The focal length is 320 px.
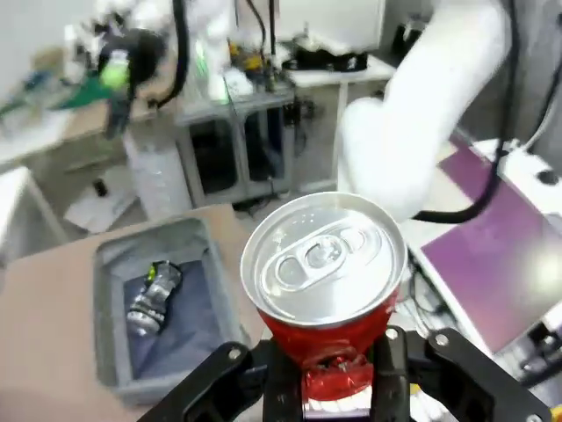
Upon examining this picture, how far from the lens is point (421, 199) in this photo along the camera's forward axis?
1.380ft

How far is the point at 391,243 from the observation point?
0.301ft

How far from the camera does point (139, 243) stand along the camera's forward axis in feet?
1.802

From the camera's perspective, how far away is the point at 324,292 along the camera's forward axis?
86 millimetres

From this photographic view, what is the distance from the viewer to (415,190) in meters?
0.412

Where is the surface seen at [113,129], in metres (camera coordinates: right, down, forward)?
(-0.218, -0.112, 0.364)

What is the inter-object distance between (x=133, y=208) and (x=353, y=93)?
1.555m

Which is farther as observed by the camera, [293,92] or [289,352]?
[293,92]

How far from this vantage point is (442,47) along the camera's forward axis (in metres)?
0.320

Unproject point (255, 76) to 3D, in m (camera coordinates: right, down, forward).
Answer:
(-0.138, -0.753, 1.599)

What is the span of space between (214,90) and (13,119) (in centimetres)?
120.2

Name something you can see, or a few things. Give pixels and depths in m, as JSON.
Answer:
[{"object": "basket", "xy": [110, 325], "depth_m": 0.467}, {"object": "crushed can", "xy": [153, 297], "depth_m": 0.483}]

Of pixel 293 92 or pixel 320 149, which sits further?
pixel 320 149

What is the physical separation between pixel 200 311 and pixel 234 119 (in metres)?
1.248

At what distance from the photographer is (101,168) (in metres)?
2.268

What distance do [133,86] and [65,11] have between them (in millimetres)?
2712

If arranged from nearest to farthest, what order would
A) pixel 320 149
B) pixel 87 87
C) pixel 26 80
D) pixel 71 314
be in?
pixel 71 314, pixel 26 80, pixel 87 87, pixel 320 149

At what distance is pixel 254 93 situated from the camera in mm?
1479
